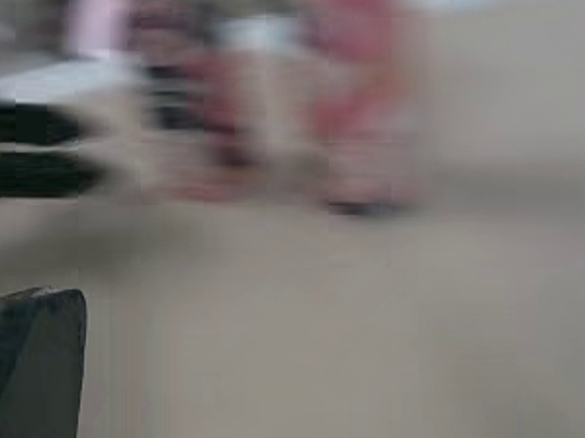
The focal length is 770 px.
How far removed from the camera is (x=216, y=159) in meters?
0.499

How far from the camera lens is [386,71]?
1.450 feet

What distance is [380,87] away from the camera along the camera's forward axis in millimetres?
441

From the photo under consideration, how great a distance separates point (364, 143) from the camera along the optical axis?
0.450 meters

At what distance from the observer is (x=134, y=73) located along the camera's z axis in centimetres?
46.1

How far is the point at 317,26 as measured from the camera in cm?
41.6

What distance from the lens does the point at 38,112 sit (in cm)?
47.0

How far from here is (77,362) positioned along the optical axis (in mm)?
95

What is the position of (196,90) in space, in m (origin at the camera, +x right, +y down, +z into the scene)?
(-0.059, -0.079, 0.476)

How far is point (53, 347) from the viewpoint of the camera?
8.4 centimetres
